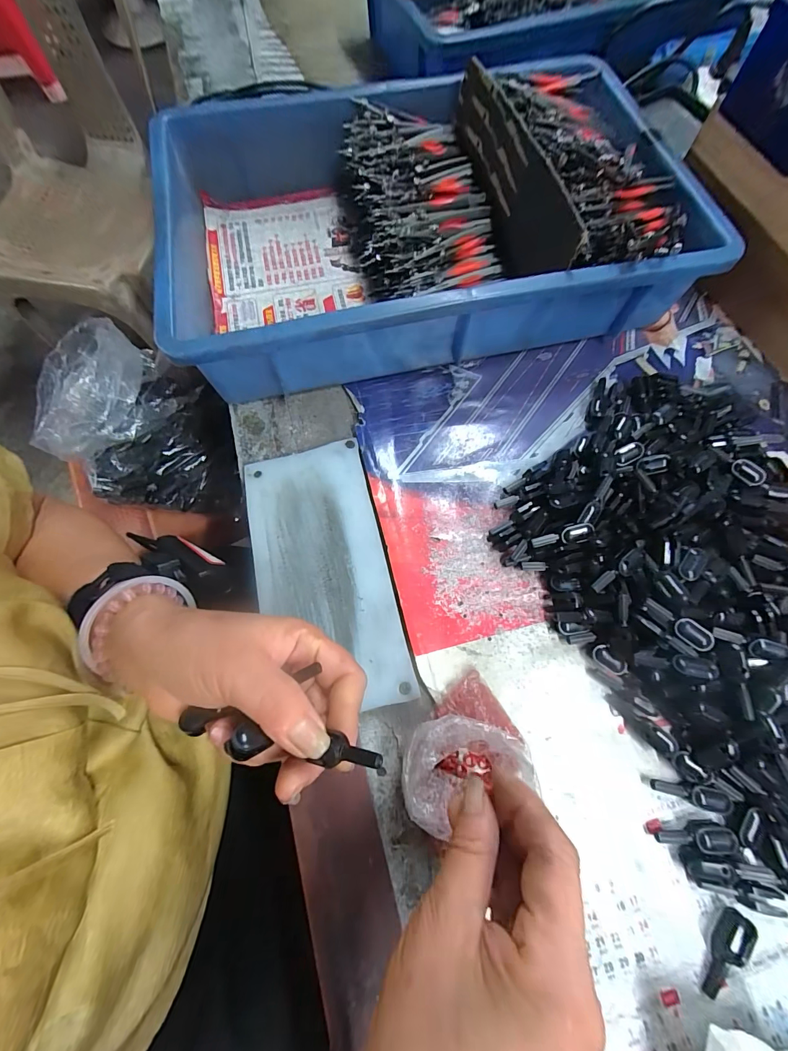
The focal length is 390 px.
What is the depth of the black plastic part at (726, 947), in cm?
21.1
